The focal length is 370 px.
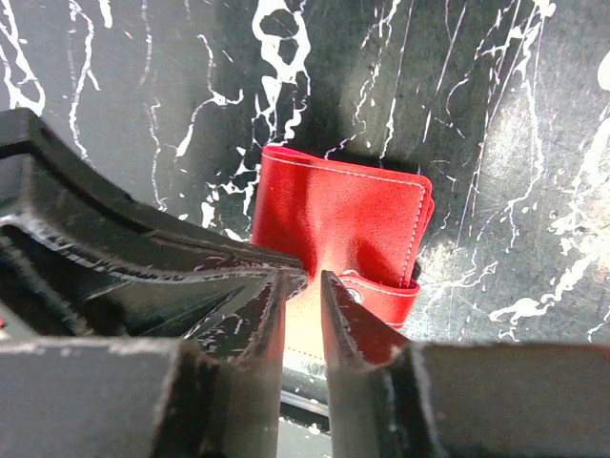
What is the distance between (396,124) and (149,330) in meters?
0.126

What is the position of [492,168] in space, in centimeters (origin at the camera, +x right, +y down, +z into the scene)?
(7.4, -2.6, 14.9)

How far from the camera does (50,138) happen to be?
4.16 inches

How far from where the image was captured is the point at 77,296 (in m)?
0.099

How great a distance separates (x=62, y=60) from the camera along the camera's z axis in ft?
0.637

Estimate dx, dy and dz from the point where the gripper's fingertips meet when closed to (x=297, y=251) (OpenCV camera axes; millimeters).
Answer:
(-3, -11, 27)

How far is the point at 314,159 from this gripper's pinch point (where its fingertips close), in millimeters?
51

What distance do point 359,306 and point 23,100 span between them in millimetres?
231

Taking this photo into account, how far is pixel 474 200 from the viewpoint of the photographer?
0.156 m

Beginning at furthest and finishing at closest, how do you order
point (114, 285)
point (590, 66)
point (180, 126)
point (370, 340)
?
point (180, 126), point (590, 66), point (114, 285), point (370, 340)

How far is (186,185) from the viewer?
199mm

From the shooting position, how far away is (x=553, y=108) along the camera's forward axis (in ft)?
0.443

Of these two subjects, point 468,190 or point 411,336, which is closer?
point 468,190

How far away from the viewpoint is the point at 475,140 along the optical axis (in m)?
0.147

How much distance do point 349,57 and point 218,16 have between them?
0.200 ft

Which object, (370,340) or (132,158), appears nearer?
(370,340)

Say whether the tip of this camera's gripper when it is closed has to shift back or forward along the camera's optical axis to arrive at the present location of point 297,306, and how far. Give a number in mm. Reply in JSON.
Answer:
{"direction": "forward", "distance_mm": 39}

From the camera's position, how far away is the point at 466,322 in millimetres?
178

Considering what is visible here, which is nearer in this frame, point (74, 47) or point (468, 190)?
point (468, 190)

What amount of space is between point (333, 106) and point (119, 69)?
11.2 cm

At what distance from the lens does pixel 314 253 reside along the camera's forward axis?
6.85 inches

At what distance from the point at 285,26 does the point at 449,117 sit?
7.7 cm

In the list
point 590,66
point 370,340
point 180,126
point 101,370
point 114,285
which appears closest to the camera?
point 101,370

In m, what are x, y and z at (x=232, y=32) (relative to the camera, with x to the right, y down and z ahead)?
(-0.033, -0.087, 0.161)

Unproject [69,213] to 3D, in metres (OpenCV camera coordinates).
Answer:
(-0.058, -0.005, 0.090)

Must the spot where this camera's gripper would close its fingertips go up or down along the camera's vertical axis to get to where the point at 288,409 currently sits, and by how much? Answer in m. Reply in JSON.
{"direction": "down", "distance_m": 0.097}
